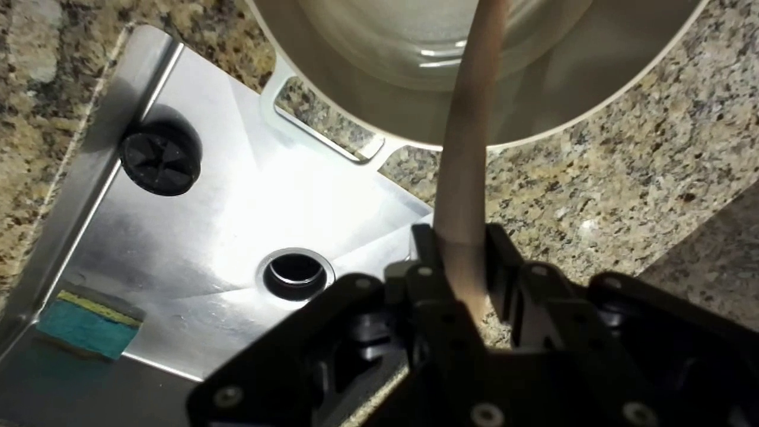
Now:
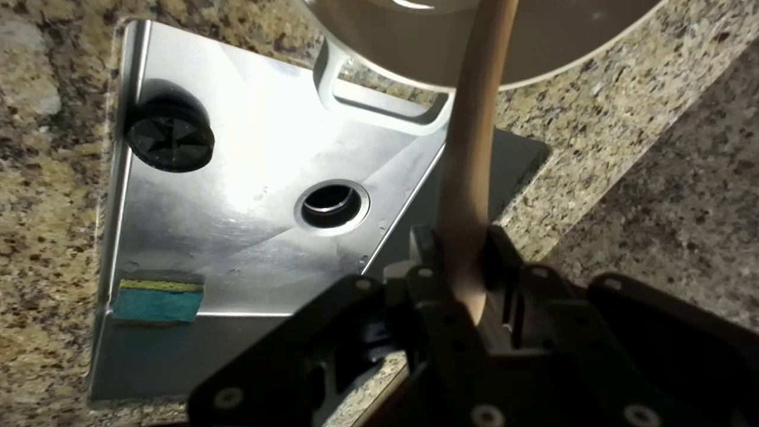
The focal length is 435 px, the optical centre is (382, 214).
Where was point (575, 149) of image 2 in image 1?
hidden
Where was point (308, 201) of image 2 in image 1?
[274, 265]
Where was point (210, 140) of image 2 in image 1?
[195, 171]
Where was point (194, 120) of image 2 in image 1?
[187, 149]
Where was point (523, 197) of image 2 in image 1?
hidden
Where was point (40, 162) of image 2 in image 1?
[16, 122]
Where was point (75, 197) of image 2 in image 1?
[34, 166]
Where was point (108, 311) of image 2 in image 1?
[35, 320]
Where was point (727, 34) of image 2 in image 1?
[693, 196]
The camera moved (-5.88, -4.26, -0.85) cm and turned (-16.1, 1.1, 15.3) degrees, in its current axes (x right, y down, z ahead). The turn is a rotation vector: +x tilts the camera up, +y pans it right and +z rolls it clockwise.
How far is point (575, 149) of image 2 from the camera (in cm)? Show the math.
Same point in image 1: hidden, so can't triangulate
Depth by eye ≈ 46.2 cm
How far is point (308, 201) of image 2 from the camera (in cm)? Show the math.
Same point in image 1: (274, 265)
Lens distortion: small
Without the rotation = (274, 265) rotated by (16.1, -1.1, -15.3) degrees = (266, 171)
Shift in x = 266 − 308 = -42 px
Pixels from centre = 266 − 382 = -116 px
Depth = (focal length × move right − pixels from centre × move ahead) ÷ shift = (435 × (-5.88) − (-116) × (-0.85)) ÷ (-42) = (-2557.8 − 98.6) ÷ (-42) = -2656.4 ÷ (-42) = 63.2 cm
